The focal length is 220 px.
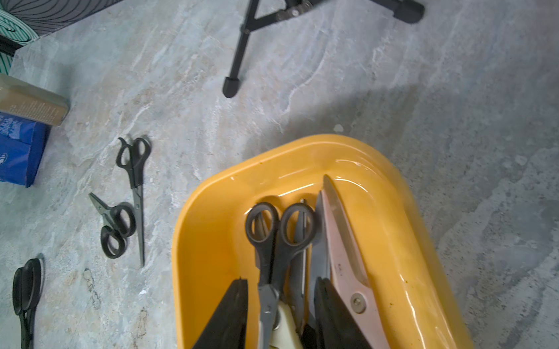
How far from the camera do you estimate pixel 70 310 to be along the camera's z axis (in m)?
0.305

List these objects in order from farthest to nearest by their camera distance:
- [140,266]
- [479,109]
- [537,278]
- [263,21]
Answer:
[140,266] > [263,21] > [479,109] > [537,278]

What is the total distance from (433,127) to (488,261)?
0.088 metres

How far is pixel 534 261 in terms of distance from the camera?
5.36 inches

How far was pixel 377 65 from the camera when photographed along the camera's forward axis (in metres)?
0.191

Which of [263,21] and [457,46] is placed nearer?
[457,46]

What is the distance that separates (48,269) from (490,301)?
0.517 m

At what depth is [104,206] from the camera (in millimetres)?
306

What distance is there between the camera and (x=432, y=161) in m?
0.162

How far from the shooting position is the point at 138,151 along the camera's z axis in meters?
0.294

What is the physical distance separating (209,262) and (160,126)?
0.188 meters

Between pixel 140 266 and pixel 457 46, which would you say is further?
pixel 140 266

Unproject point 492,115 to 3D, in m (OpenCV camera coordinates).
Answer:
(0.147, -0.038, 0.154)

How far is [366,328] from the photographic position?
0.151 meters

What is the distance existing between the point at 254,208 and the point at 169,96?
19.5cm

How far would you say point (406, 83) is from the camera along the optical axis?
0.595 ft

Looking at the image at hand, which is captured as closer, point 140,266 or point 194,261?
point 194,261

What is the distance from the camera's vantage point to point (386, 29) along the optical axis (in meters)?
0.192

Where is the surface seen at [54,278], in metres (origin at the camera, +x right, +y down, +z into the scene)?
(-0.328, 0.140, 0.328)

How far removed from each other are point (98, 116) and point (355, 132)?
38.2 centimetres

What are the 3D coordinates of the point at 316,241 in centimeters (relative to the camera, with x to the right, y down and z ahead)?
(2.9, 4.8, 17.7)

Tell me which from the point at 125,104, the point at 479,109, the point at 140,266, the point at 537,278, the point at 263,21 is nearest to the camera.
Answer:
the point at 537,278

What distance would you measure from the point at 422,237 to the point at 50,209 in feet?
1.645
